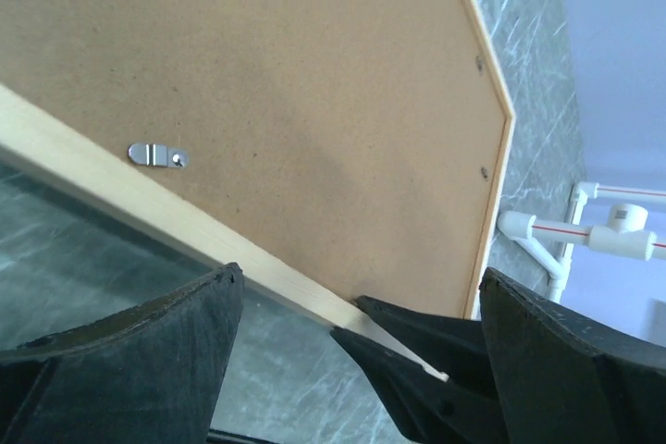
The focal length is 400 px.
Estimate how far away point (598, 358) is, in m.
0.069
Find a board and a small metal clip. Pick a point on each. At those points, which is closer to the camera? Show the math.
Board: at (330, 104), depth ≈ 23.9 cm
Small metal clip: at (151, 154), depth ≈ 15.5 cm
Comparison: 15.5 < 23.9
Closer: small metal clip
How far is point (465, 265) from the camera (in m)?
0.407
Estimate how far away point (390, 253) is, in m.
0.295
